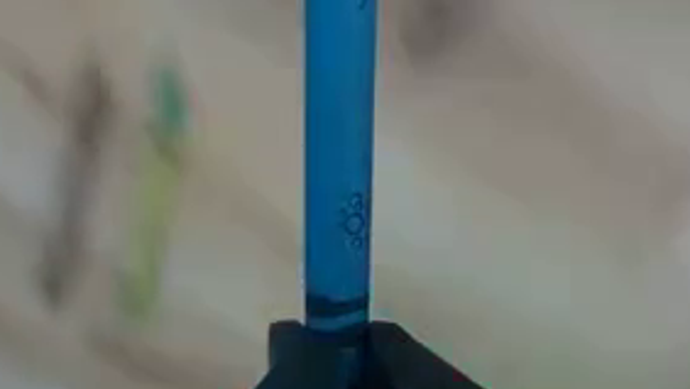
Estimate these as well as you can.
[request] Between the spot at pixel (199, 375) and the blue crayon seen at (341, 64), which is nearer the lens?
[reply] the blue crayon seen at (341, 64)
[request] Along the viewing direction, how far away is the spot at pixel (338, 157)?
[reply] about 9.0 cm
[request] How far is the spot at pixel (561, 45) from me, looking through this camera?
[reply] about 22.8 cm
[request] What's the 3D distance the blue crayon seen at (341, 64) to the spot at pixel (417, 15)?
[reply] about 14.6 cm
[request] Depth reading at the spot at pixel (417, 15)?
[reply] about 22.8 cm
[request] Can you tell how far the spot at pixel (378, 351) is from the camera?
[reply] about 9.4 cm
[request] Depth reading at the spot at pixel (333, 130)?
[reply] about 8.9 cm
